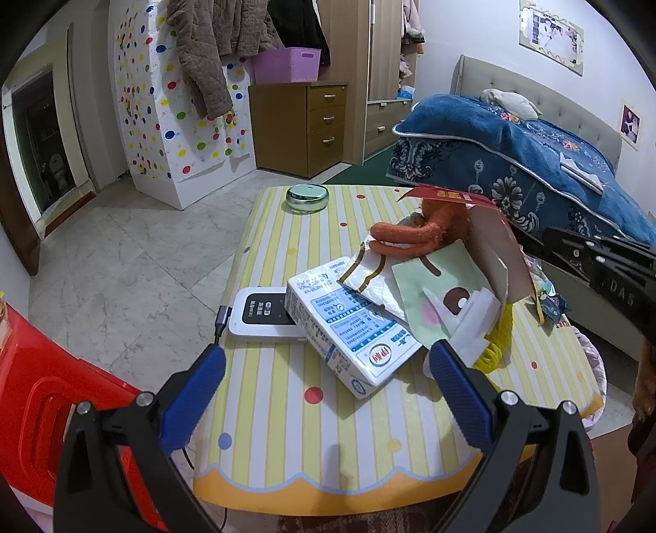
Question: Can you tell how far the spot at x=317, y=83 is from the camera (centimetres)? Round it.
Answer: About 106 centimetres.

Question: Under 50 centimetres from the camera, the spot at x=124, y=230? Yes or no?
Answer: No.

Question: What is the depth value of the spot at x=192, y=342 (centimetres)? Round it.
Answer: 69 centimetres, roughly.

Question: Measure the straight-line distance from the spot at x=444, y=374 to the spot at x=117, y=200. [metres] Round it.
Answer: Approximately 2.33 metres.

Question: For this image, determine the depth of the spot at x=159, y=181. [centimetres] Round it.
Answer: About 119 centimetres from the camera.

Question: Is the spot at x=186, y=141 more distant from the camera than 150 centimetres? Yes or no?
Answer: No.

